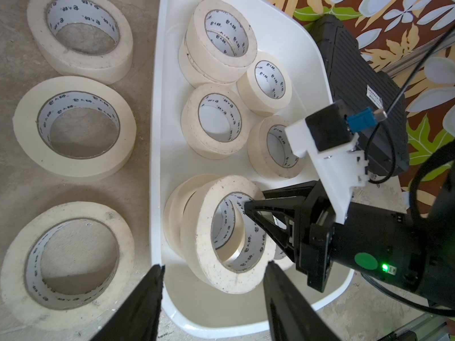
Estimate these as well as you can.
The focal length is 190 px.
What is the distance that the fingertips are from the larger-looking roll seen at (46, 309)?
About 195 mm.
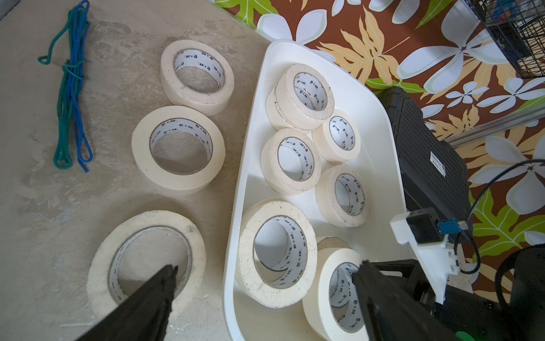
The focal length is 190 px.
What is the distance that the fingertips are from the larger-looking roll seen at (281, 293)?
About 158 mm.
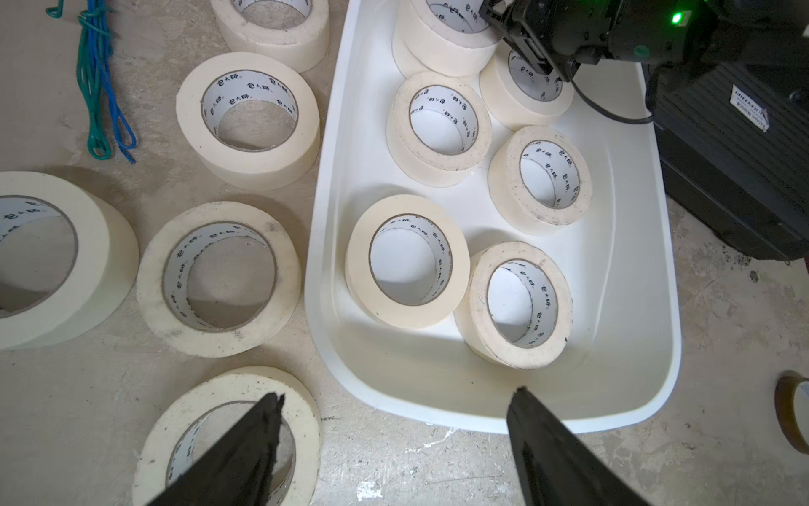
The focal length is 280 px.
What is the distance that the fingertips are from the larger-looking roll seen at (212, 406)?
About 178 mm.
